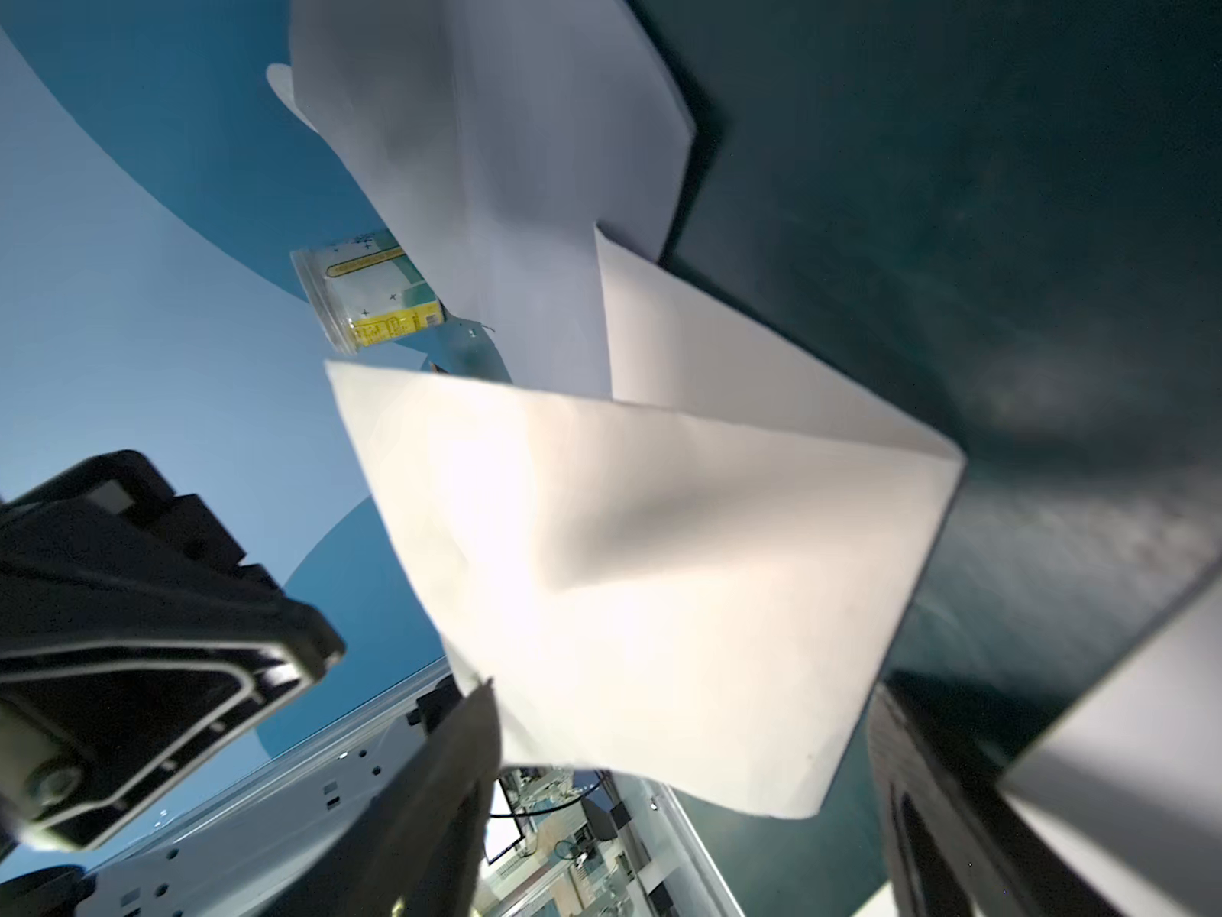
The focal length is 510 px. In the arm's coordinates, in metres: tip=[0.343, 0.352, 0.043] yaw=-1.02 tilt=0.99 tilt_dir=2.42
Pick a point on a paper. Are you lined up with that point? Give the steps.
Paper: at (741, 606)
Where the gripper would land if lowered vertically: (764, 656)
Offset right in the image ≈ -0.007 m
Offset up in the image ≈ 0.010 m
Image right, in the arm's axes = (cos(yaw), sin(yaw)) = (cos(-1.02), sin(-1.02)) = (0.523, -0.852)
Image up, in the arm's axes = (-sin(yaw), cos(yaw)) = (0.852, 0.523)
Move = offset right × image right + offset up × image up = -0.007 × (0.523, -0.852) + 0.010 × (0.852, 0.523) = (0.005, 0.011) m
Goal = tip + move = (0.343, 0.352) + (0.005, 0.011) = (0.348, 0.363) m
Length of the move = √(0.005² + 0.011²) = 0.012 m
Lined up (within 0.02 m)? 0.012 < 0.02, so yes
